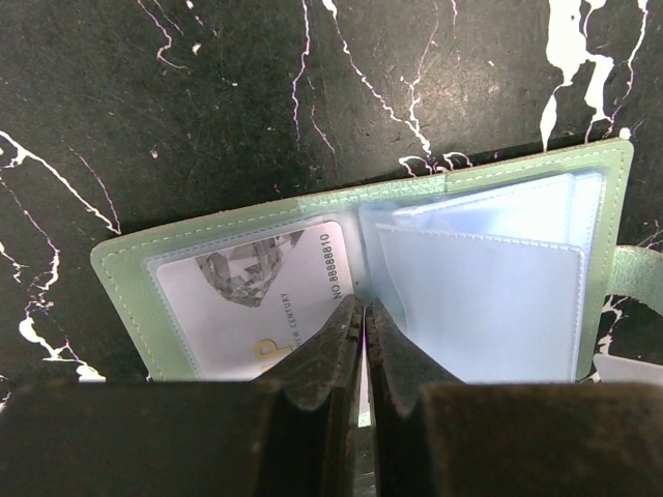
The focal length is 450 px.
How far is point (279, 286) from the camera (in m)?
0.14
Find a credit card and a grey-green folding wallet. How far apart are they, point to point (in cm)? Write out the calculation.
Credit card: pixel (256, 292), depth ≈ 13.7 cm
Grey-green folding wallet: pixel (479, 247), depth ≈ 14.0 cm
Offset in the image plane ≈ 7.0 cm
Depth offset = 14.0 - 13.7 = 0.3 cm
Total distance = sqrt(offset in the image plane^2 + depth offset^2) = sqrt(7.0^2 + 0.3^2) = 7.0 cm
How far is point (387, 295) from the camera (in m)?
0.15
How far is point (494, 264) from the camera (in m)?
0.14
